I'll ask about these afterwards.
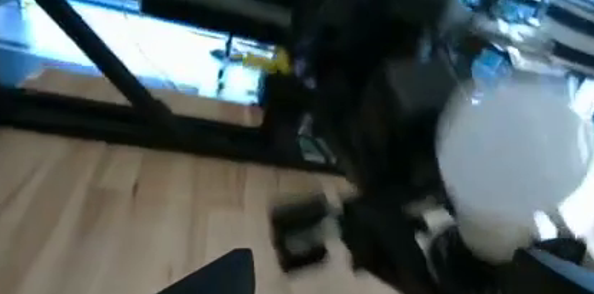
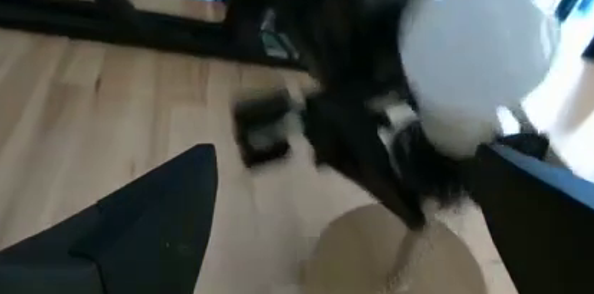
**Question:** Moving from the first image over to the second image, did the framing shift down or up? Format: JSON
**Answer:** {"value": "down"}

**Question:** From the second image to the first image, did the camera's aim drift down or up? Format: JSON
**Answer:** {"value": "up"}

